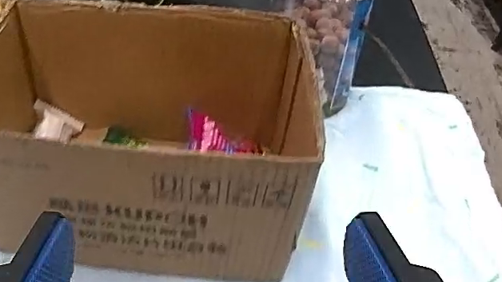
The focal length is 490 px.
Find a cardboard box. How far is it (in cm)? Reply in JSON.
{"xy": [164, 208], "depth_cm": 29.3}
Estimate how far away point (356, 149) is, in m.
0.471
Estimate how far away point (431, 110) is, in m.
0.513
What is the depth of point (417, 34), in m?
0.641
